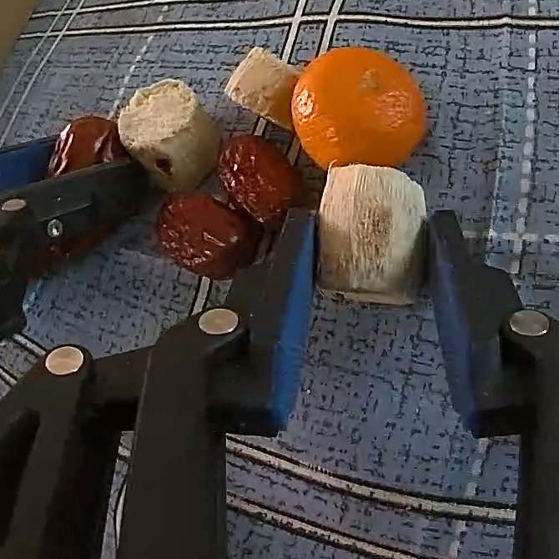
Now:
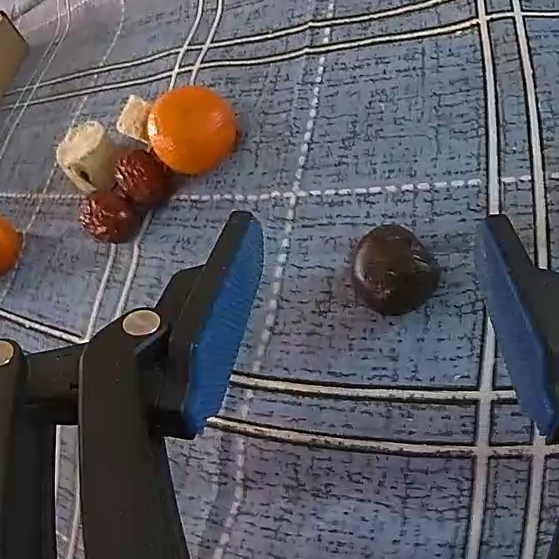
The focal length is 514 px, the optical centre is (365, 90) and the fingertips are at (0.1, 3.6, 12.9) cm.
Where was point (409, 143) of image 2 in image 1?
out of view
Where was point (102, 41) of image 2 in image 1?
out of view
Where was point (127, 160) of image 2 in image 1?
[243, 153]
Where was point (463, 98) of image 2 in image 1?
out of view
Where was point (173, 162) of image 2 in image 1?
[333, 163]
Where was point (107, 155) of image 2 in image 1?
[201, 138]
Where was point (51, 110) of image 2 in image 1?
[97, 48]
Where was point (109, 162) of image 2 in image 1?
[206, 149]
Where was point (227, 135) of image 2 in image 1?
[416, 131]
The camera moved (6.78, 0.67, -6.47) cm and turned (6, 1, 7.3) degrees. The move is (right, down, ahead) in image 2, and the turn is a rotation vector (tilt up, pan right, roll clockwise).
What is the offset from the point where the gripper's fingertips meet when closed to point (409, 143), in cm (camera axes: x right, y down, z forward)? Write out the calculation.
Same point in image 1: out of view, so can't triangulate
Depth by eye ≈ 18.2 cm
Right of the camera = (x − centre x) × depth ÷ focal length = (409 − 365) × 18.2 ÷ 514 = 1.6 cm
Down from the camera = (y − centre y) × depth ÷ focal length = (143 − 90) × 18.2 ÷ 514 = 1.9 cm
Offset = (right, down, depth) − fingertips = (1.6, 1.9, 18.2) − (0.1, 3.6, 12.9) = (1.5, -1.7, 5.3) cm
If I closed now, would that point be between the fingertips? no
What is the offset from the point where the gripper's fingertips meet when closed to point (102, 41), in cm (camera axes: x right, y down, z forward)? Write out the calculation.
Same point in image 1: out of view, so can't triangulate
Depth by eye ≈ 30.8 cm
Right of the camera ≈ -17.5 cm
Down from the camera ≈ -3.3 cm
Offset = (right, down, depth) − fingertips = (-17.5, -3.3, 30.8) − (0.1, 3.6, 12.9) = (-17.6, -6.9, 17.9) cm
If I closed now, would that point be between the fingertips? no
